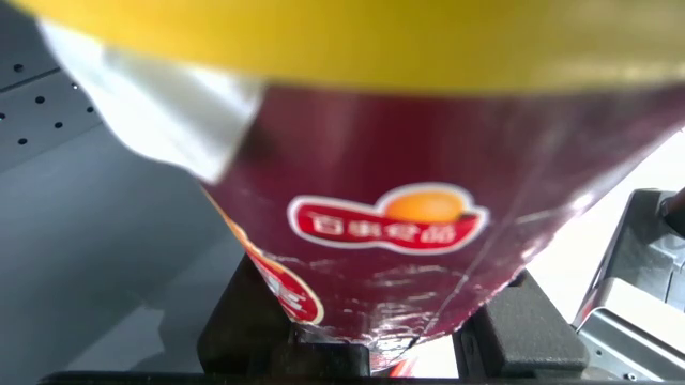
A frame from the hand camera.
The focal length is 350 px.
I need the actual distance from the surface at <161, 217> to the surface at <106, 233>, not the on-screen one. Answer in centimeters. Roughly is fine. roughly 3 cm
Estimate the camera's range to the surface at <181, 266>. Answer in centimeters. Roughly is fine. Looks like 23 cm.
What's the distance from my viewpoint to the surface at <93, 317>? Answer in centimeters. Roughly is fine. Its depth is about 20 cm.
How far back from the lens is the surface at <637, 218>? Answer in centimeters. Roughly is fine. Roughly 47 cm from the viewpoint.
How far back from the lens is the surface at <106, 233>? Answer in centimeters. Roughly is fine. Approximately 23 cm.
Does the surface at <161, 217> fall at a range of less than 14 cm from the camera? no
